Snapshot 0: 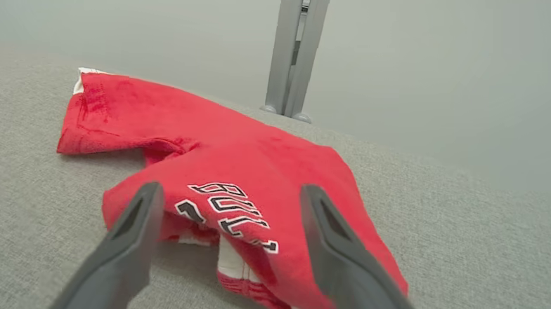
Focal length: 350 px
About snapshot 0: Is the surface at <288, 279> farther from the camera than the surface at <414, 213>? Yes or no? No
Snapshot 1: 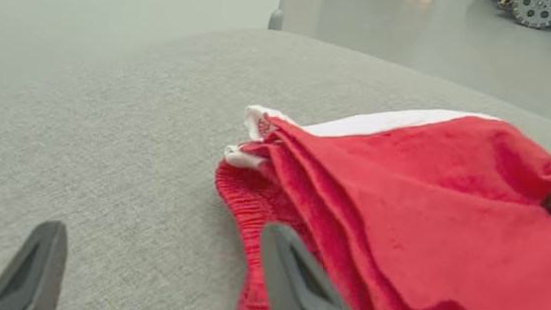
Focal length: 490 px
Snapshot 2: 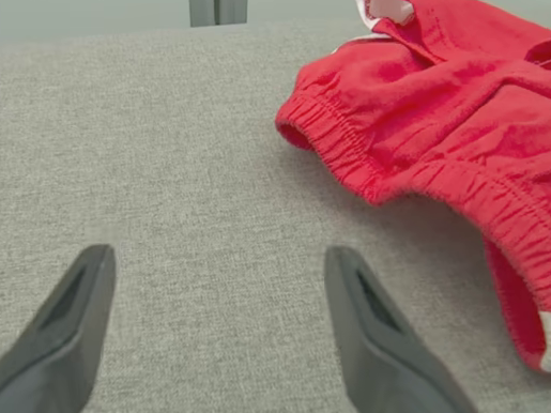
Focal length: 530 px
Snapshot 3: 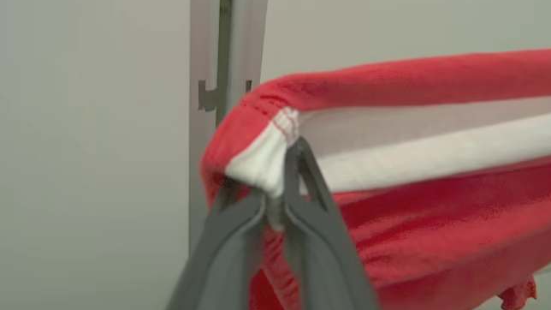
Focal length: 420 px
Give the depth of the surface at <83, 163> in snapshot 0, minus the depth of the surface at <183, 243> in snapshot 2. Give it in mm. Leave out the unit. 51
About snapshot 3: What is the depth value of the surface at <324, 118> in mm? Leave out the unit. 118
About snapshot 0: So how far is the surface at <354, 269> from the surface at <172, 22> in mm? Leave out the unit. 706
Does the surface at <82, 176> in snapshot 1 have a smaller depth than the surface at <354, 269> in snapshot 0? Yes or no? No
